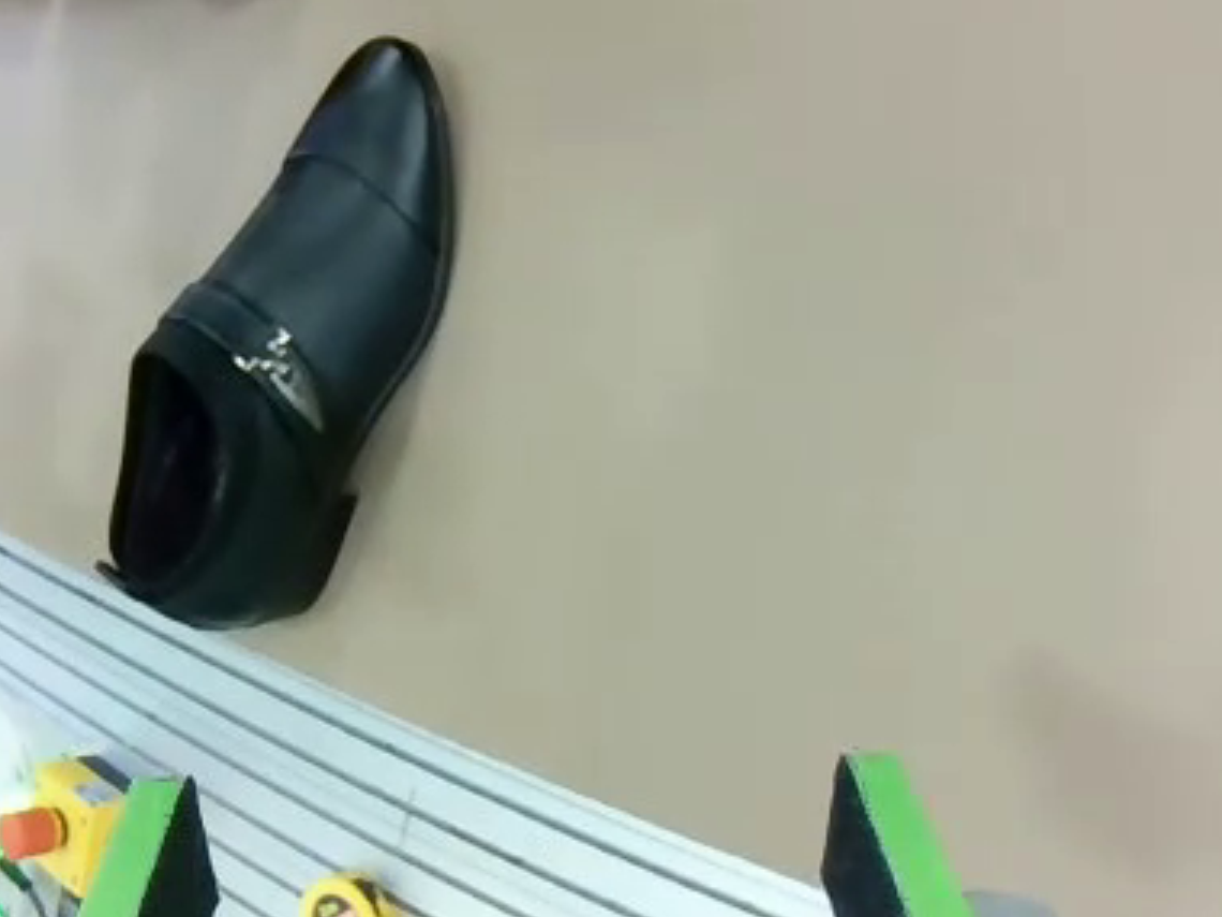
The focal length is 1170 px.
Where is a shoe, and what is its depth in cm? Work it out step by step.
Location: (265, 378)
Opposite edges: (170, 612), (412, 47)
Apparent size = sqrt((412 - 170)**2 + (612 - 47)**2) = 615 px
Real size ~ 26.7 cm
Distance = focal length * real size / apparent size = 1170 * 26.7 / 615 = 50.8 cm
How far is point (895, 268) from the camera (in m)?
0.40
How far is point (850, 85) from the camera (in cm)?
41.5
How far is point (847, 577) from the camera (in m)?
0.41
